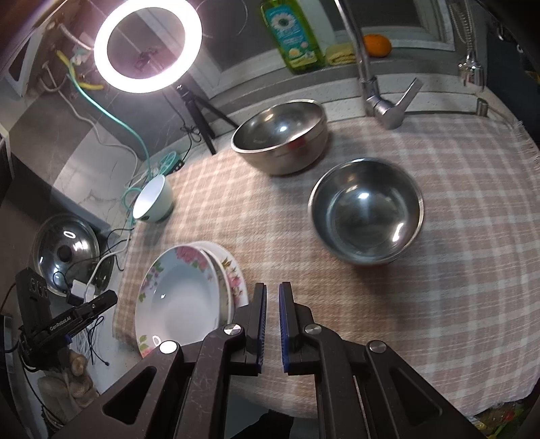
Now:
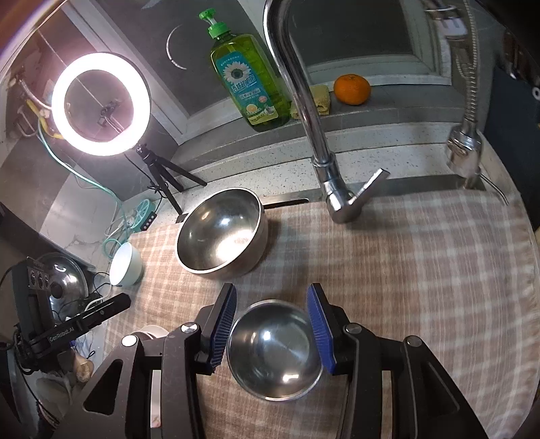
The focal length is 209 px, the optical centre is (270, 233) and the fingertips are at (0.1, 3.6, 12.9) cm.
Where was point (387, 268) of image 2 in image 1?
[436, 158]
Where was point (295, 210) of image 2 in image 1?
[345, 123]
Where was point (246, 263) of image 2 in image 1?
[308, 151]
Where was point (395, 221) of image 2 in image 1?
[431, 130]
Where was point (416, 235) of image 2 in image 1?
[450, 138]
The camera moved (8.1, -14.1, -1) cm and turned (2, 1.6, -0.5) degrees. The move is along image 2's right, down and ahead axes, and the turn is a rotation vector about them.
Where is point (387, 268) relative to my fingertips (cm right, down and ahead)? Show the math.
Match in image 1: (436, 158)
Lens distortion: too large to triangulate
Estimated depth ≈ 23.0 cm
Right of the camera ≈ 14.7 cm
Down from the camera ≈ 4.4 cm
Offset = (right, down, depth) − fingertips = (14.7, 4.4, 23.0) − (0.1, 3.6, 12.9) = (14.6, 0.8, 10.1) cm
Between the fingers? no
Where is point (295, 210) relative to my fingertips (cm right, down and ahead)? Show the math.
Match in image 1: (345, 123)
Lens distortion: too large to triangulate
Estimated depth ≈ 32.5 cm
Right of the camera = (x − centre x) × depth / focal length = (295 − 270) × 32.5 / 209 = 3.9 cm
Down from the camera = (y − centre y) × depth / focal length = (210 − 233) × 32.5 / 209 = -3.6 cm
Offset = (right, down, depth) − fingertips = (3.9, -3.6, 32.5) − (0.1, 3.6, 12.9) = (3.8, -7.2, 19.6) cm
Between the fingers? no
